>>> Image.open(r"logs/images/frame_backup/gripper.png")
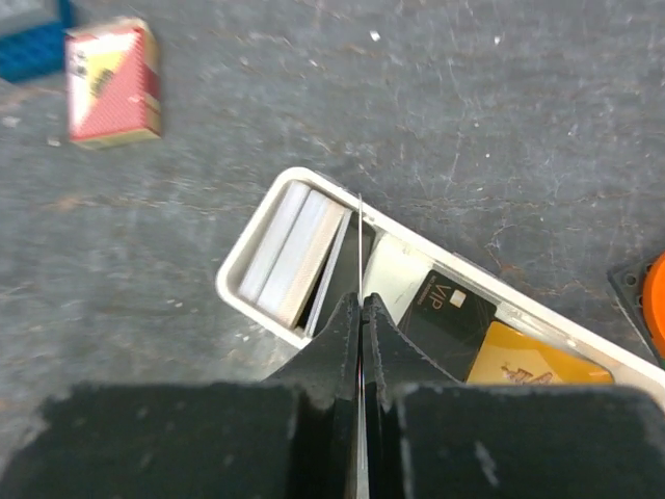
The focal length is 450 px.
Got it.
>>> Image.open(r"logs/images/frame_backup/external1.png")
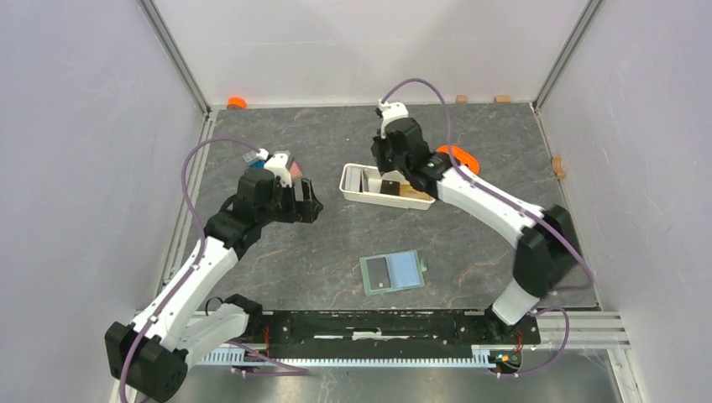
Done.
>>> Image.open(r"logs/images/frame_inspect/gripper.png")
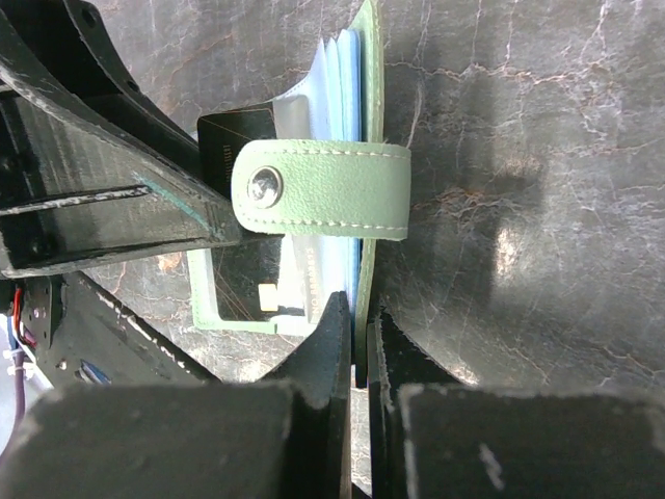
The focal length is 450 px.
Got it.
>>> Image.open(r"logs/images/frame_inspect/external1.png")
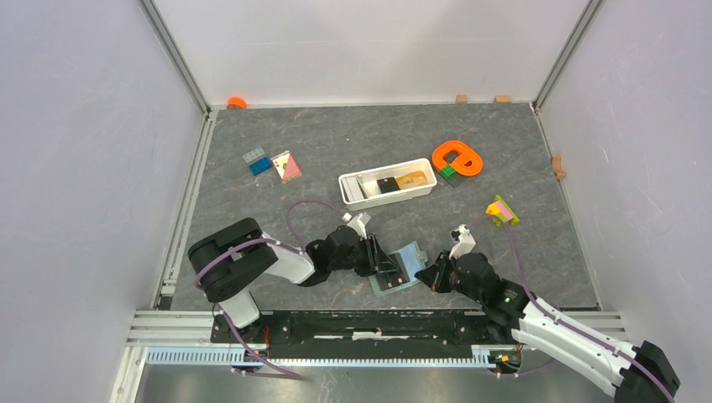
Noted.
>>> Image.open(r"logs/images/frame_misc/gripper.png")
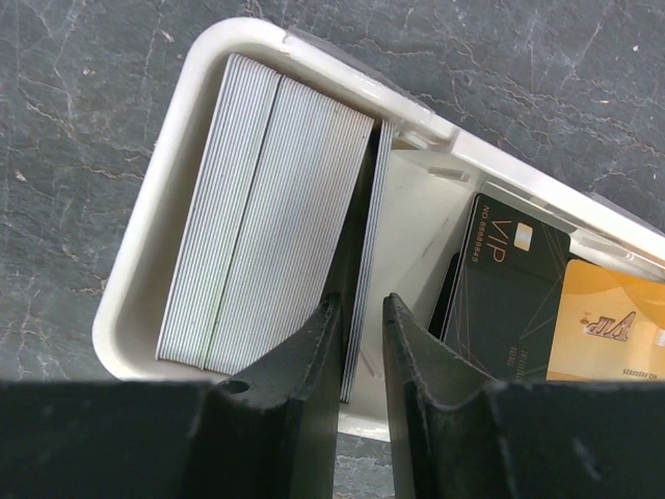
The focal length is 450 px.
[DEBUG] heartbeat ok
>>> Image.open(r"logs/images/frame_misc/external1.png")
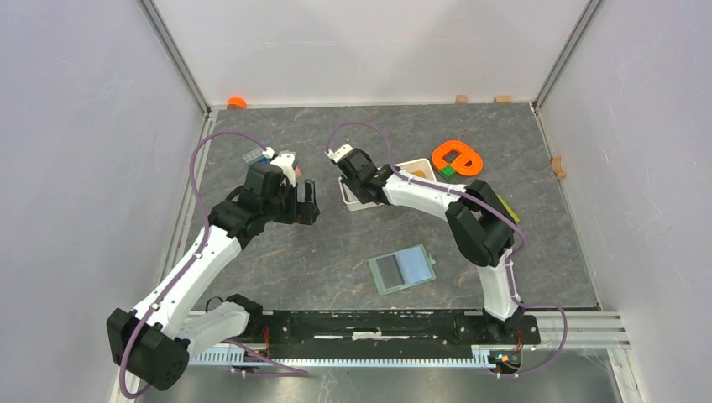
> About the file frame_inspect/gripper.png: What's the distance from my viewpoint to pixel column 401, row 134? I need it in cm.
15.7 centimetres.
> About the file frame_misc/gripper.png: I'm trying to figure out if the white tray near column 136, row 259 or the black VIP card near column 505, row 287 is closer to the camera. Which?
The white tray.
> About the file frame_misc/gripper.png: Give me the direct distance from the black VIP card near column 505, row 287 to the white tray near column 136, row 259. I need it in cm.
14.1 centimetres.
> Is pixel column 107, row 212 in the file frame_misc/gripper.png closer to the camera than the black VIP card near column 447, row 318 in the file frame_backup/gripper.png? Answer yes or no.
Yes.
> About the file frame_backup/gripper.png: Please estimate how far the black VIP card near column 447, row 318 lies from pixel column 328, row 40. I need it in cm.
24.6 centimetres.
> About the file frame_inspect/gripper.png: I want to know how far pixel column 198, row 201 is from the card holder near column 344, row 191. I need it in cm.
7.4 centimetres.
